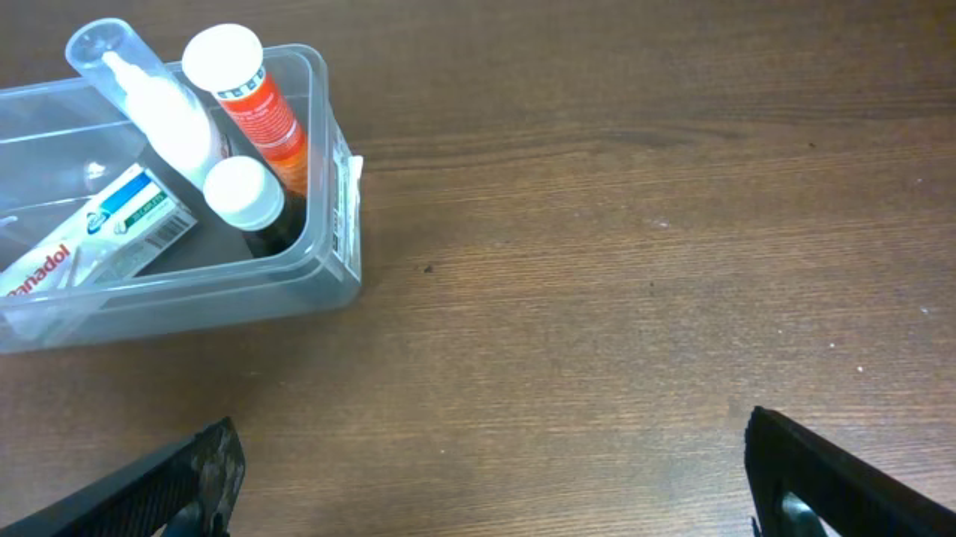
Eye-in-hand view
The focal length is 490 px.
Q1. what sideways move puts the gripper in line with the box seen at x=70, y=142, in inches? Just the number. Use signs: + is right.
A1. -10.4

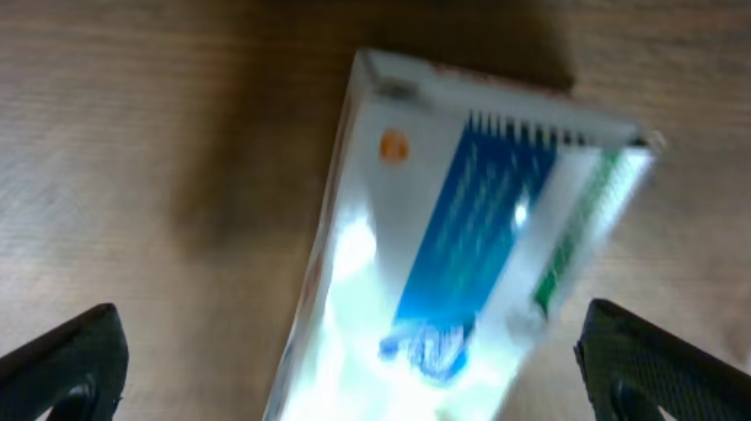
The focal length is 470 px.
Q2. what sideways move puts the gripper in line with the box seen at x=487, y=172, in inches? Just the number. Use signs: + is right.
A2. 0.7

